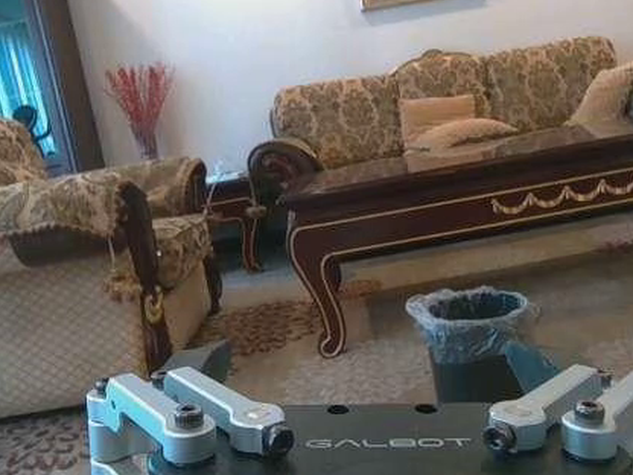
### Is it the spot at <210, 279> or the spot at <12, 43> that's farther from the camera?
spot at <12, 43>

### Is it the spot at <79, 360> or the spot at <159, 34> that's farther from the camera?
spot at <159, 34>

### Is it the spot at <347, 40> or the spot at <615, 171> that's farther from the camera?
spot at <347, 40>

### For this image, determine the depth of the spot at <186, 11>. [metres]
3.74

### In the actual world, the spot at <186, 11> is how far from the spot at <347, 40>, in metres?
1.03

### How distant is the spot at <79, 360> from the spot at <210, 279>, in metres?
0.88

